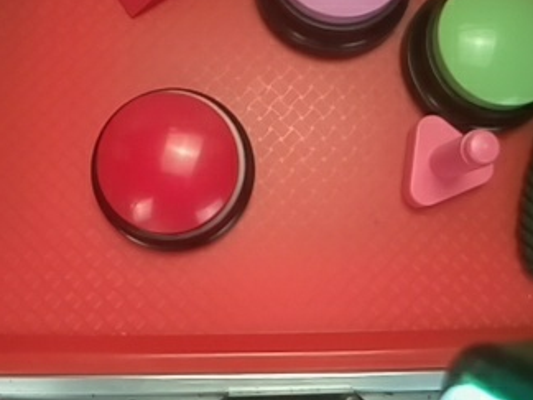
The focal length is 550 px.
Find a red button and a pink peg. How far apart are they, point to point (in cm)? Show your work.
Red button: at (171, 163), depth ≈ 26.3 cm
Pink peg: at (456, 160), depth ≈ 27.5 cm
Difference across the image ≈ 14.3 cm
Depth difference = 27.5 − 26.3 = 1.2 cm
Straight-line distance = √(difference across the image² + depth difference²) = √(14.3² + 1.2²) = 14.4 cm
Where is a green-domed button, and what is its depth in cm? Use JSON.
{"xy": [499, 43], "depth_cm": 27.0}
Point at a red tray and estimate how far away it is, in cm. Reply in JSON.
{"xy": [5, 293], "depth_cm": 29.3}
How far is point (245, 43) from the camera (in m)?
0.303
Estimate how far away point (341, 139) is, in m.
0.300
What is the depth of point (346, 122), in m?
0.301
